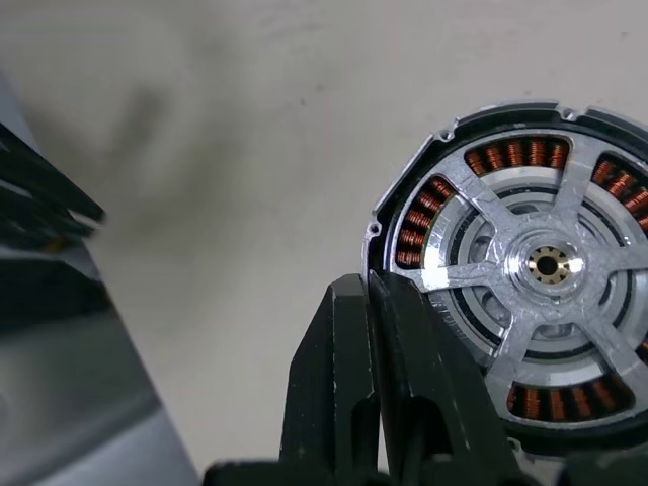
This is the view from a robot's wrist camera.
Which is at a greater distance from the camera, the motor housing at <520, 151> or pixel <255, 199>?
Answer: Between the motor housing at <520, 151> and pixel <255, 199>, the greater distance from the camera belongs to pixel <255, 199>.
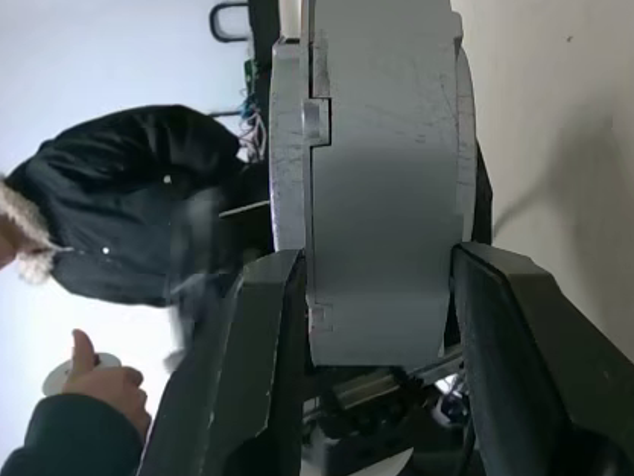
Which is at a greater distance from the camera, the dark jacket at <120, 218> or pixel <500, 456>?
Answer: Between the dark jacket at <120, 218> and pixel <500, 456>, the greater distance from the camera belongs to the dark jacket at <120, 218>.
